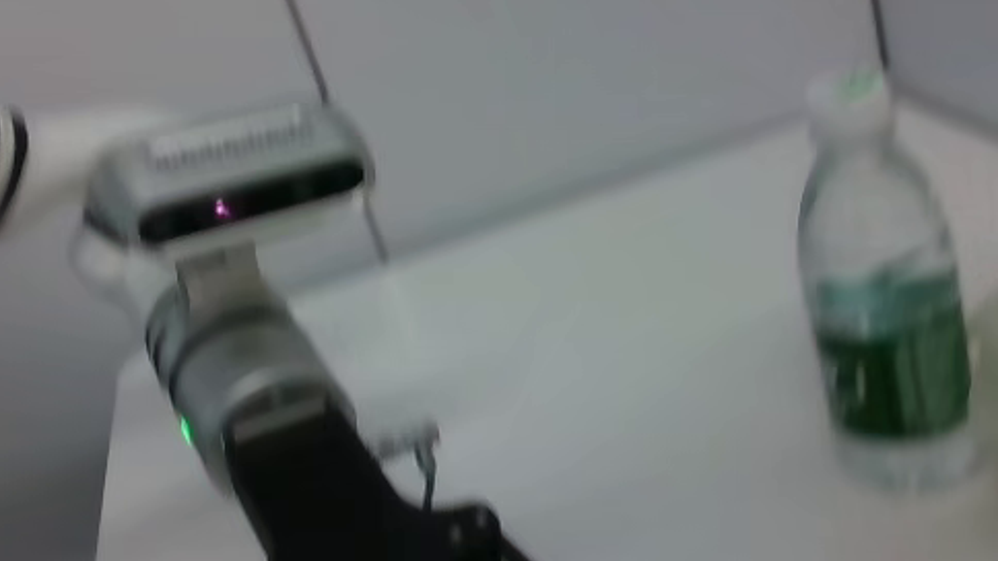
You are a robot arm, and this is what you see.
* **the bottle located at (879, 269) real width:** 6 centimeters
